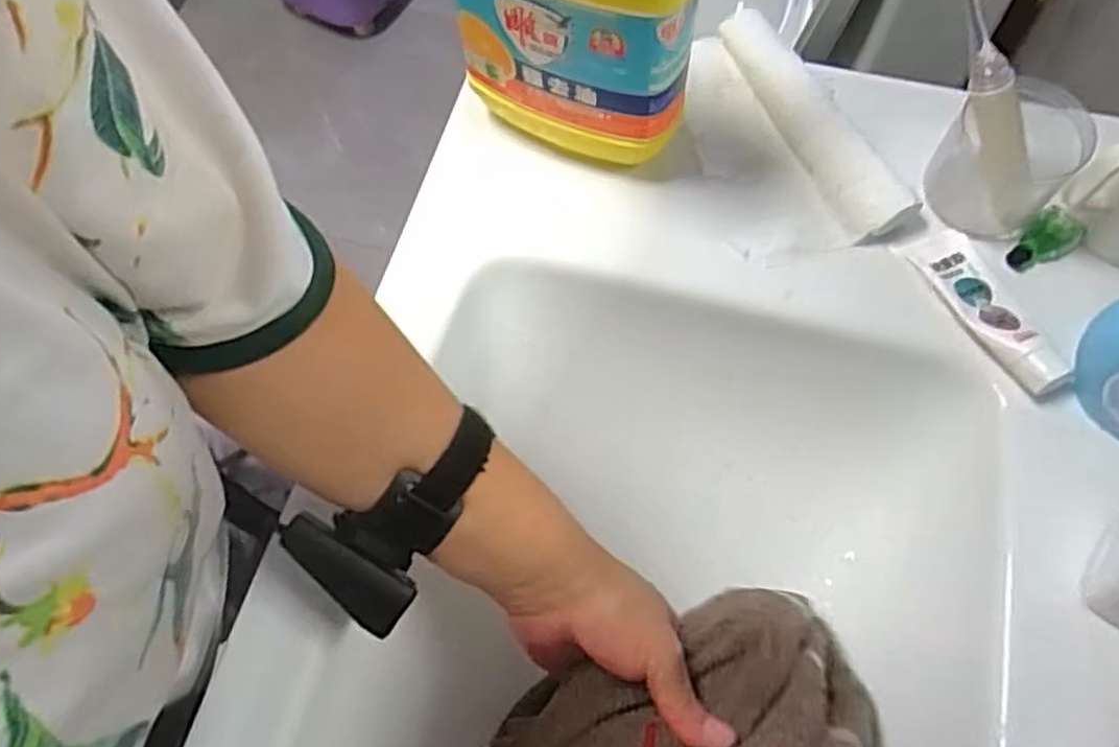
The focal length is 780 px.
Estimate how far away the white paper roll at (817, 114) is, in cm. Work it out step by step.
Edge pixels: (740, 9), (890, 236)
Physical span: about 18.1 cm
Span in the image = sqrt((890 - 740)^2 + (236 - 9)^2) = 272 px
Depth = focal length * physical span / span in the image = 780 * 18.1 / 272 = 51.9 cm
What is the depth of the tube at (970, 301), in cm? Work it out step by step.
Edge pixels: (919, 232), (1061, 391)
Physical span: about 12.7 cm
Span in the image = sqrt((1061 - 919)^2 + (391 - 232)^2) = 213 px
Depth = focal length * physical span / span in the image = 780 * 12.7 / 213 = 46.5 cm
